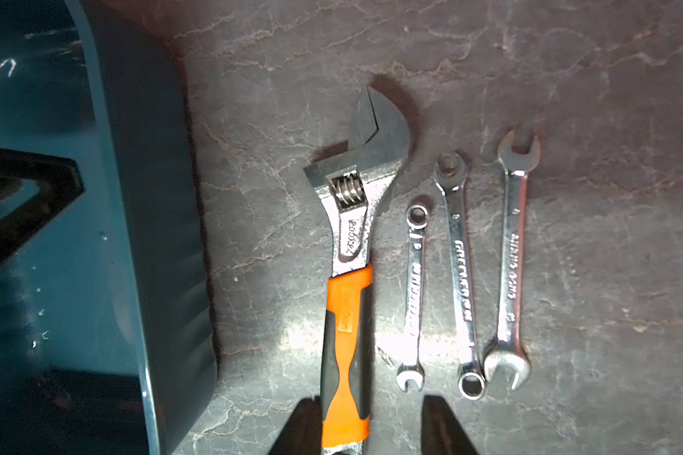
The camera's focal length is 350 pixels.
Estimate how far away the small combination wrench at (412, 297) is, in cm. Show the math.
True size ≈ 9.4 cm
Edge pixels: (410, 382), (415, 202)
Size in pixels = sqrt((415 - 410)^2 + (382 - 202)^2) = 180 px
Depth = focal length * true size / size in pixels = 350 * 9.4 / 180 = 18.3 cm
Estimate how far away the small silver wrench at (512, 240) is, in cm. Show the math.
True size ≈ 10.1 cm
Edge pixels: (507, 366), (517, 152)
Size in pixels = sqrt((517 - 507)^2 + (366 - 152)^2) = 214 px
Depth = focal length * true size / size in pixels = 350 * 10.1 / 214 = 16.5 cm
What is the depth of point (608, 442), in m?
0.181
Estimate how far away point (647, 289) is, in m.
0.168
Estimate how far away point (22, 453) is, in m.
0.201
